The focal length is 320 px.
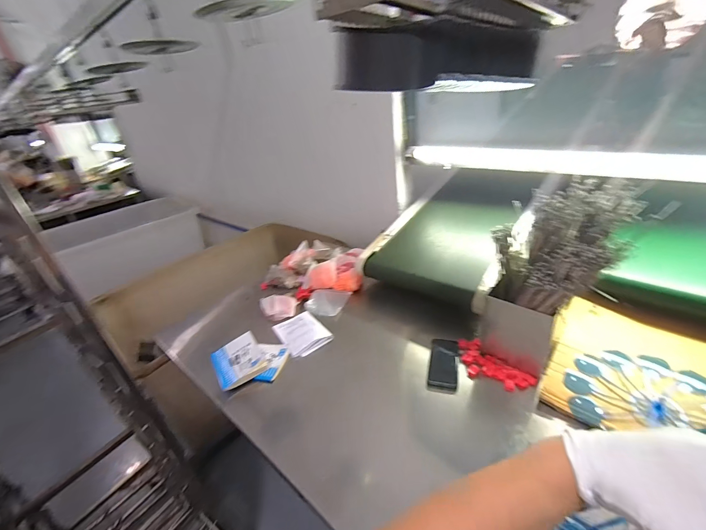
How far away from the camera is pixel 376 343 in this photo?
119.8 centimetres

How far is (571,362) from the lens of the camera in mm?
789

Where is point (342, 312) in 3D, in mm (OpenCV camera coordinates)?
(-37, 166, 1112)

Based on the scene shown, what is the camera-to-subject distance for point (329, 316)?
109.6 centimetres

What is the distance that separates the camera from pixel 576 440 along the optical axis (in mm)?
265

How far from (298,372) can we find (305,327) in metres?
0.986

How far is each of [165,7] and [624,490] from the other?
7.134 feet

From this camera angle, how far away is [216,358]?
922 millimetres

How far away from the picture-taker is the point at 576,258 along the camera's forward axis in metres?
0.564

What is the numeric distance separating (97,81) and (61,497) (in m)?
1.864

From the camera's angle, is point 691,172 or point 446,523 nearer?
point 446,523

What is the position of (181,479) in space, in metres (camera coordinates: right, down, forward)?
(-0.570, 0.711, 1.060)

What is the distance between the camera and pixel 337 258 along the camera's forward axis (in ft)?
4.279

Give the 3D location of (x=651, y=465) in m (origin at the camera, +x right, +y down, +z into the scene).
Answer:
(0.213, 0.144, 0.228)

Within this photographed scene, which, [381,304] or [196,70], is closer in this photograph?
[381,304]

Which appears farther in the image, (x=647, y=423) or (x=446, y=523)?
(x=647, y=423)

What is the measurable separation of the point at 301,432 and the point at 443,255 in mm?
1397

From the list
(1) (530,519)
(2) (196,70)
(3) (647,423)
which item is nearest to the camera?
(1) (530,519)

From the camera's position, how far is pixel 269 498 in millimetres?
1297

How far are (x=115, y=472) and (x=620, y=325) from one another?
2.057 m

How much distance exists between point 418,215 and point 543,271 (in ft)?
2.496

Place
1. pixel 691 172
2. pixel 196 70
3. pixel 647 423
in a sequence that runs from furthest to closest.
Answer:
1. pixel 196 70
2. pixel 691 172
3. pixel 647 423

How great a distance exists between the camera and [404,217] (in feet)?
4.523
